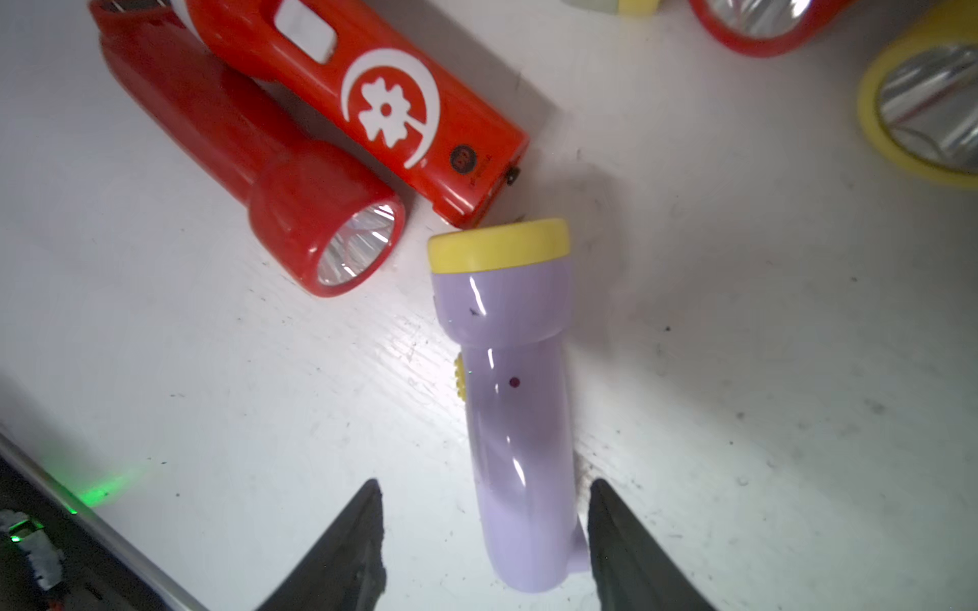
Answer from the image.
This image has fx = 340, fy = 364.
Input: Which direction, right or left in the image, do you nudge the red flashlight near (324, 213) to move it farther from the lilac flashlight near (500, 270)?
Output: Left
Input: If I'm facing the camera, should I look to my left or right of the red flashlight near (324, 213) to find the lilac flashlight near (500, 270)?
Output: Left
